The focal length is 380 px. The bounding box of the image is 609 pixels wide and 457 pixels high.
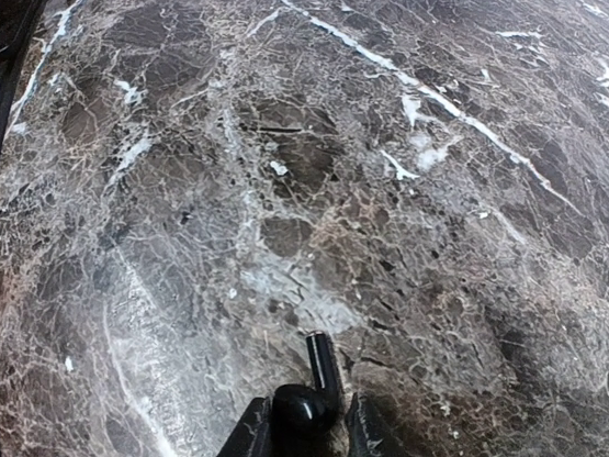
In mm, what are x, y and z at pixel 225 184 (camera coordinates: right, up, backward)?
(-30, 17, -139)

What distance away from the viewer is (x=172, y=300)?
11.7 cm

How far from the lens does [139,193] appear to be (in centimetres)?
13.9

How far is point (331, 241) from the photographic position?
126 mm

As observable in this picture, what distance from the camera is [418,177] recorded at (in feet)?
0.45

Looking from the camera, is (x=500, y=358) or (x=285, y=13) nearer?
(x=500, y=358)

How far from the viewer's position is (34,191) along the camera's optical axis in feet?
0.47

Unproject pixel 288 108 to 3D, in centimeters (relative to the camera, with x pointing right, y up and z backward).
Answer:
(-0.7, 5.2, -15.8)

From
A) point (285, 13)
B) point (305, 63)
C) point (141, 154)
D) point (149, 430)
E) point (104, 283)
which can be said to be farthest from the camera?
point (285, 13)

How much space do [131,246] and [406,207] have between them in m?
0.10

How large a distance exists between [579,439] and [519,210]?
8.7 centimetres

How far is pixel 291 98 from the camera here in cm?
16.1

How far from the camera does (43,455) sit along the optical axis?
0.09 metres

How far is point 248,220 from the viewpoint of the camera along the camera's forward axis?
13.1 centimetres

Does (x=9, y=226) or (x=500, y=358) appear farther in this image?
(x=9, y=226)

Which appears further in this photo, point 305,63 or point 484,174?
point 305,63

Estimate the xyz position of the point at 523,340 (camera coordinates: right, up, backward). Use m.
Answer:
(0.071, -0.037, -0.105)

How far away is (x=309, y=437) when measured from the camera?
0.308ft

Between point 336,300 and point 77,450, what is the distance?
0.326 feet

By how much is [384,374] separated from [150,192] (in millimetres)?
107

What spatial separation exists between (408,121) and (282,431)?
5.03 inches

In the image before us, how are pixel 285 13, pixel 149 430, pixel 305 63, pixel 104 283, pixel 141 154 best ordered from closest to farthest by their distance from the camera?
1. pixel 149 430
2. pixel 104 283
3. pixel 141 154
4. pixel 305 63
5. pixel 285 13
